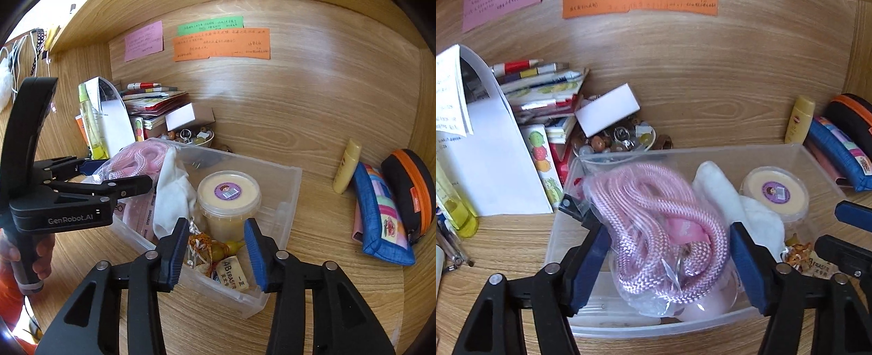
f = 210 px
The range from the camera to pixel (791, 203) is 0.158 metres.
Relative to pixel (639, 330), pixel (529, 192) is further back by 0.134 metres.
Seen from the camera, pixel (585, 174) lies at a depth of 0.206 metres.
